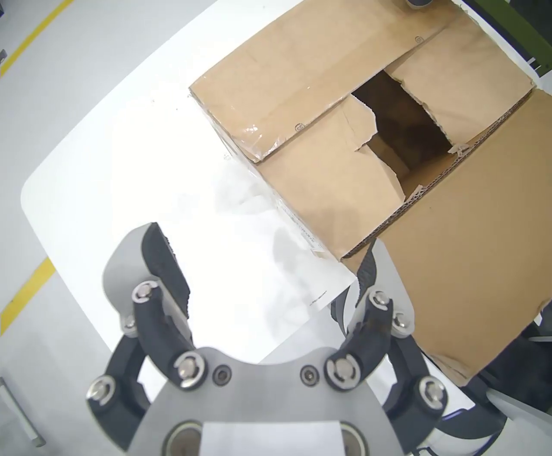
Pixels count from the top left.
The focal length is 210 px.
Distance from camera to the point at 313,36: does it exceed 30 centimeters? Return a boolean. False
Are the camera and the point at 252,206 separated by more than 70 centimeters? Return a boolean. False
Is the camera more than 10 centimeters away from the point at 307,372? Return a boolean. False
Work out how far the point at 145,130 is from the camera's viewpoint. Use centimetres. Roughly 39.2 centimeters.
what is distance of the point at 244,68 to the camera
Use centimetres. Roughly 20.8 centimeters.
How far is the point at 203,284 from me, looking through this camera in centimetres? Roughly 36.5 centimeters.
